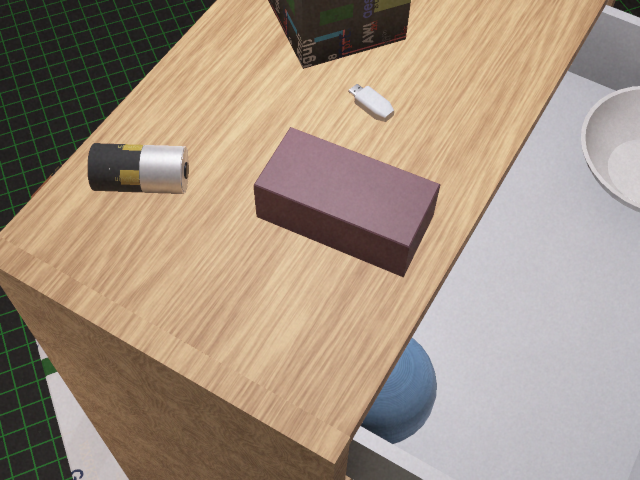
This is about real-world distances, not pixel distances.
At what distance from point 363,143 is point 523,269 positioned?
0.486 ft

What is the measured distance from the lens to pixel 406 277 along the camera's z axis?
0.44m

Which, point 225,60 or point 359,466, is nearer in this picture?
point 359,466

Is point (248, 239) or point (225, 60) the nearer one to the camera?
point (248, 239)

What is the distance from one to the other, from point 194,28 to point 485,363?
0.909 ft

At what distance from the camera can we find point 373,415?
44.3 cm

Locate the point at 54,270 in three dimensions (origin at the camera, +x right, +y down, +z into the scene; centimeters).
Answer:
(-13.8, 1.6, 43.9)

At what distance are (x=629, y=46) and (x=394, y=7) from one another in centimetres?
20.1

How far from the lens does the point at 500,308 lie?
0.54 meters

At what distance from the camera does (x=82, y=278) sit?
0.44m

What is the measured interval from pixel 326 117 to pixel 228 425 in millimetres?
185

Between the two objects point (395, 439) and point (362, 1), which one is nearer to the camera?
point (395, 439)

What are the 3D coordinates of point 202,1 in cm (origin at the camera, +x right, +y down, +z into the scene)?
(-31.9, -64.8, 229.0)

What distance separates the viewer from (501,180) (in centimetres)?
48.0

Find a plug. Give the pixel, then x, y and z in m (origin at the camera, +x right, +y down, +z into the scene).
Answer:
[372,103], at (0.031, -0.079, 0.490)

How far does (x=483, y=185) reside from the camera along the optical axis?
471 mm

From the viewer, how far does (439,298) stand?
54.1cm

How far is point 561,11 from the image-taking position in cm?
54.3
